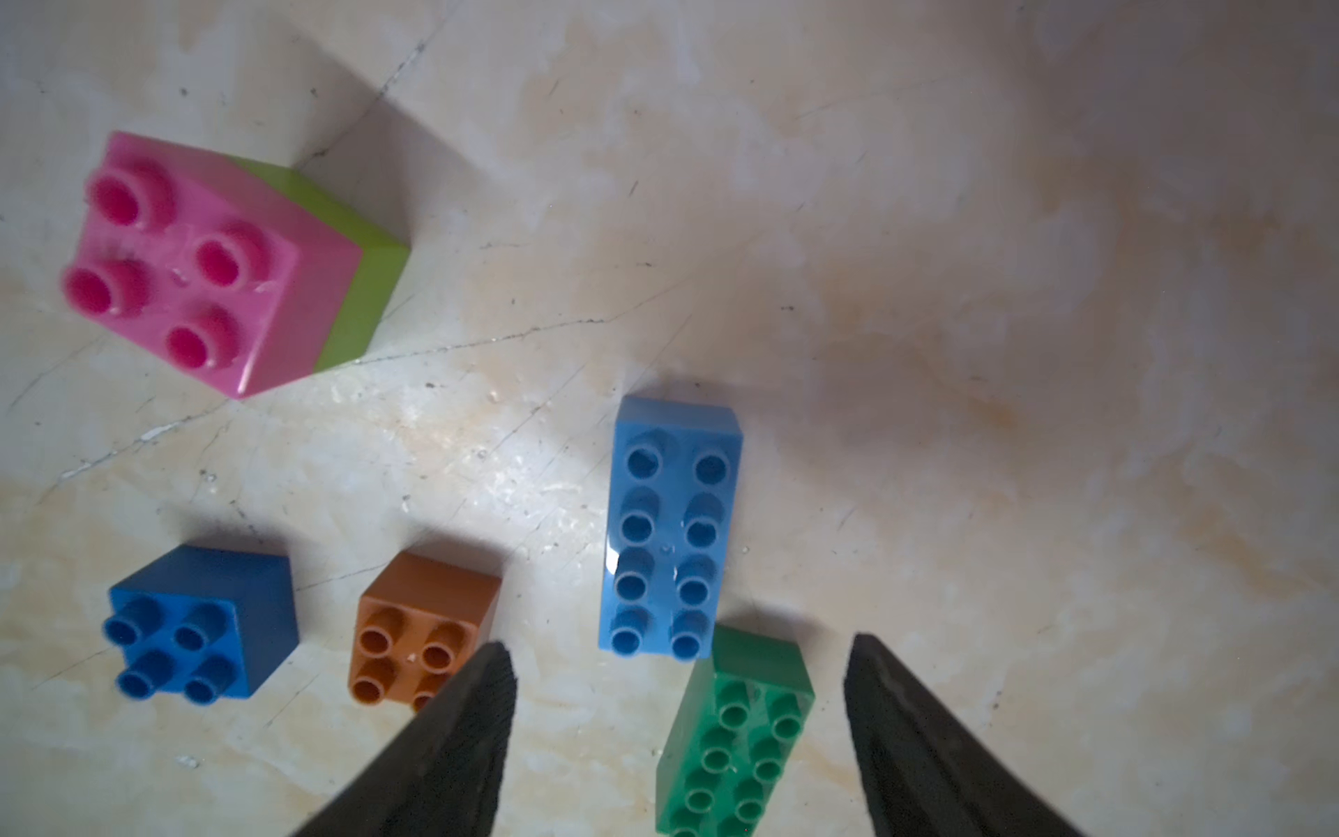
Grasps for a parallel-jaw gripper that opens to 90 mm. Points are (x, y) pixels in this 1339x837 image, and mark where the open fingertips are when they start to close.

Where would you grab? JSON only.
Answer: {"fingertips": [[570, 508], [758, 527]]}

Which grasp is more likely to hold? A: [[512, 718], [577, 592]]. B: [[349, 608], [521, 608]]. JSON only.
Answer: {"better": "B", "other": "misses"}

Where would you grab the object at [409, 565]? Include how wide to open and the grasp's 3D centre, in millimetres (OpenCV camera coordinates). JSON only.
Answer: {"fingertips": [[338, 568], [497, 651]], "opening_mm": 52, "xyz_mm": [-76, 56, 142]}

